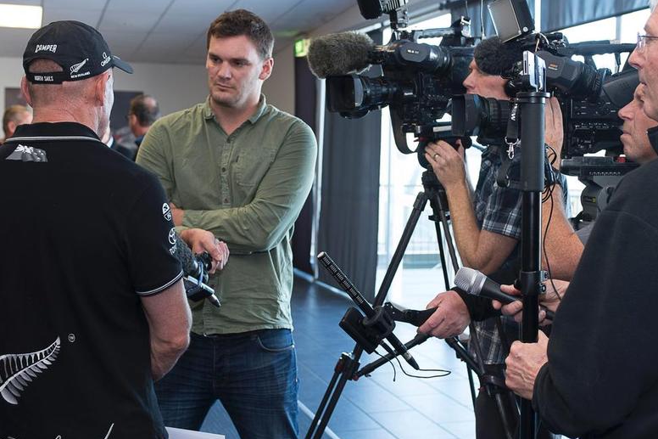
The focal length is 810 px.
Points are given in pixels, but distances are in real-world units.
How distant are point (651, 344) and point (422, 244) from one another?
23.4 feet

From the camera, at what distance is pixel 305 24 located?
8.71 metres

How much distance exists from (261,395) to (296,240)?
7.51 meters

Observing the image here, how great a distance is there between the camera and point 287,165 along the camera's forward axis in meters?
2.05

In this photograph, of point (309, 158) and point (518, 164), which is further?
point (309, 158)

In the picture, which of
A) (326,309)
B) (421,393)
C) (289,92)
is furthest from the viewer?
(289,92)

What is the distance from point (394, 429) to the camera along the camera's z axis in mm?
3862

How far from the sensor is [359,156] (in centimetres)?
744

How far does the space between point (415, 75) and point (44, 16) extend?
24.2ft

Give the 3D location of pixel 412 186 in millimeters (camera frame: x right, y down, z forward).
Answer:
(772, -305, 7434)

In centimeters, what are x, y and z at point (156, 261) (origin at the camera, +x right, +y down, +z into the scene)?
(-27, 7, 128)

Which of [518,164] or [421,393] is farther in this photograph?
[421,393]

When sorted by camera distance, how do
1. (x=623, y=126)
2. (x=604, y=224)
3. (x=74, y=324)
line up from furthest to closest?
(x=623, y=126)
(x=74, y=324)
(x=604, y=224)

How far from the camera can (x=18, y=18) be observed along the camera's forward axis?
27.9ft

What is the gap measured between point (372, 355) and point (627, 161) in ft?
12.8

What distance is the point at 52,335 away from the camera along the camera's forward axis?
1263 mm

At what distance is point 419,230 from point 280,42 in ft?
11.0

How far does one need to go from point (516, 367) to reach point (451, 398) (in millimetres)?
3224

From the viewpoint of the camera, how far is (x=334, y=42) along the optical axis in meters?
2.02

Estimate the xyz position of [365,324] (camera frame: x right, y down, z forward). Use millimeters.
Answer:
(81, 235, 1810)

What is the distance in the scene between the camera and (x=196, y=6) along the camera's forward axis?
7.83m

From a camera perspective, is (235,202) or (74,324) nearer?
(74,324)

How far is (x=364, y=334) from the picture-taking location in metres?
1.82
